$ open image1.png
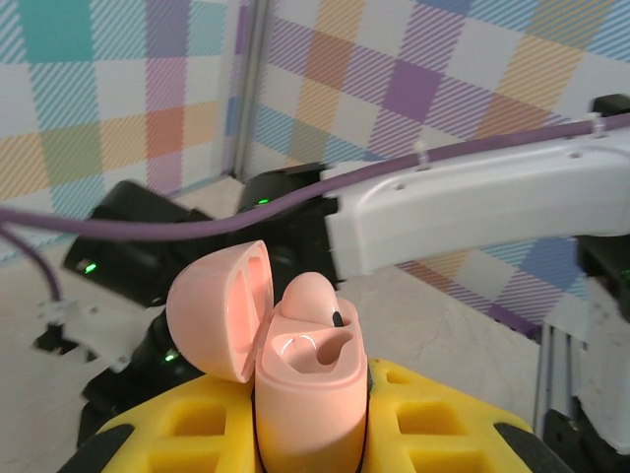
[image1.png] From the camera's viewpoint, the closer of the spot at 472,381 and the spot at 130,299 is the spot at 130,299.
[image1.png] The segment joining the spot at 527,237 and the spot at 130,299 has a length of 0.248 metres.
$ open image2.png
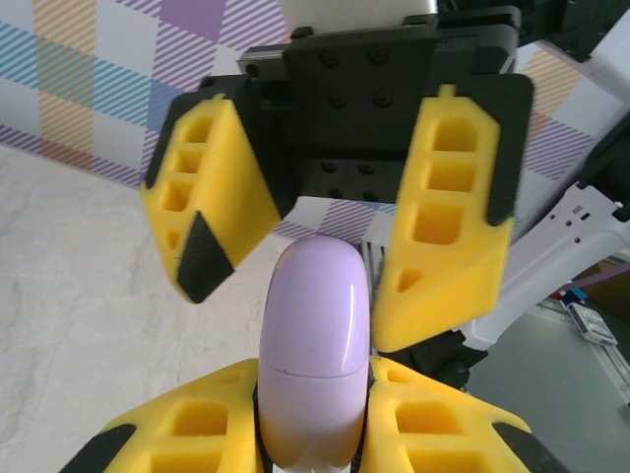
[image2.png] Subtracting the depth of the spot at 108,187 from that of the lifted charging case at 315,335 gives -0.561 metres.
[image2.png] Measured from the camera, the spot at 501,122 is 0.091 metres away.
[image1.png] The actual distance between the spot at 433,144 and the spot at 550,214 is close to 0.525 metres.
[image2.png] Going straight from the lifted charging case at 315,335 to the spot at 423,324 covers 0.040 metres.
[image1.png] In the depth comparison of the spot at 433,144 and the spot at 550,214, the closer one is the spot at 550,214.
